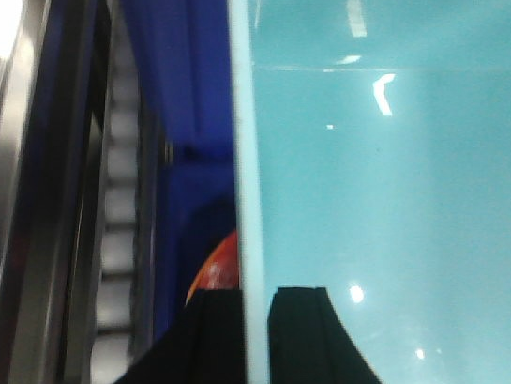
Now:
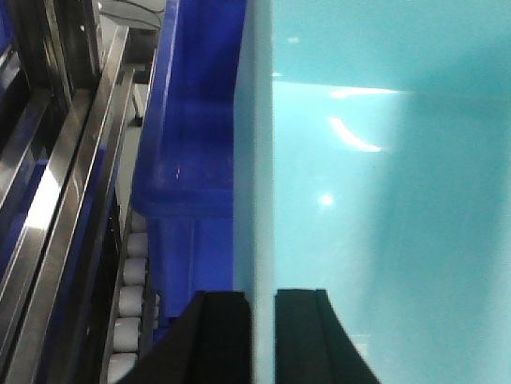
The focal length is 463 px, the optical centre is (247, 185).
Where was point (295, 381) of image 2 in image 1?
on the gripper
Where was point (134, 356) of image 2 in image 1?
[130, 187]
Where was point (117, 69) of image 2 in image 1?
out of view
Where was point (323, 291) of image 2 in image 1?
on the gripper
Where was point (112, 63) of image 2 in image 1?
out of view
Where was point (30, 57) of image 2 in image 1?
out of view
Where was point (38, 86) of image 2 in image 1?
out of view
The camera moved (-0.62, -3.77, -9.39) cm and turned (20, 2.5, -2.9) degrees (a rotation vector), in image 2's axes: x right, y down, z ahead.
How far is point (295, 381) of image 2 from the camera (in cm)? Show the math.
Same point in image 1: it moves with the camera, so can't triangulate
Depth by eye ≈ 7.8 cm
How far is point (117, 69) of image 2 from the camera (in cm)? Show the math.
Same point in image 1: out of view, so can't triangulate
Depth by eye ≈ 76.2 cm
